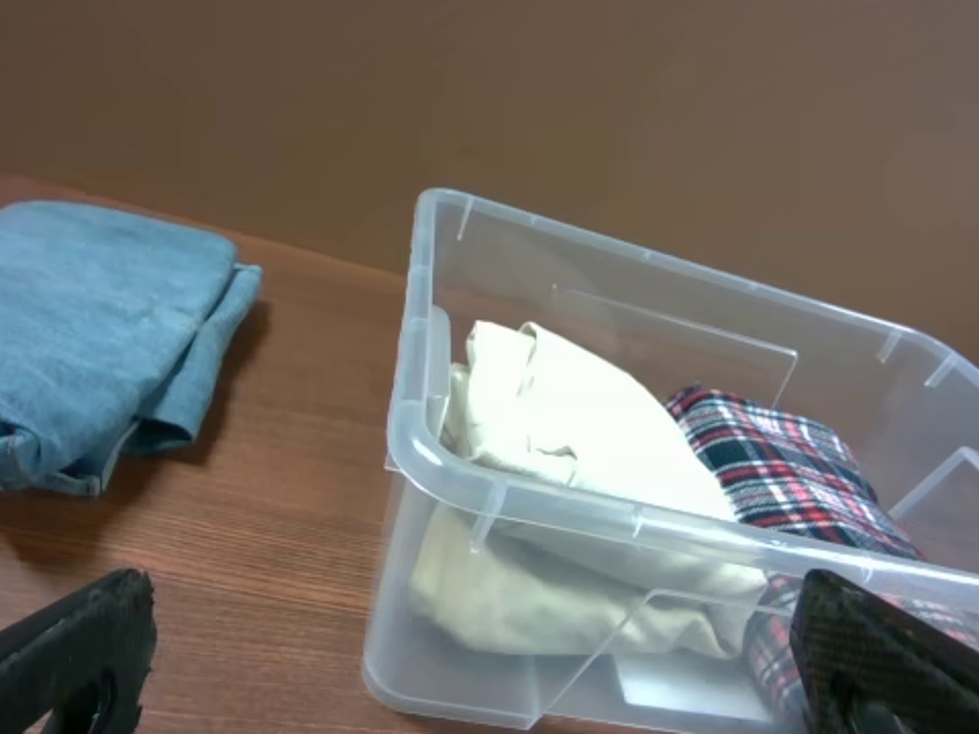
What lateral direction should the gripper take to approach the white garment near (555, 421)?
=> Right
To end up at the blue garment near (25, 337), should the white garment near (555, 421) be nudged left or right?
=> Left
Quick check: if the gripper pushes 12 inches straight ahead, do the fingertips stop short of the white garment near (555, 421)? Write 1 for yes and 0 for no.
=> 0
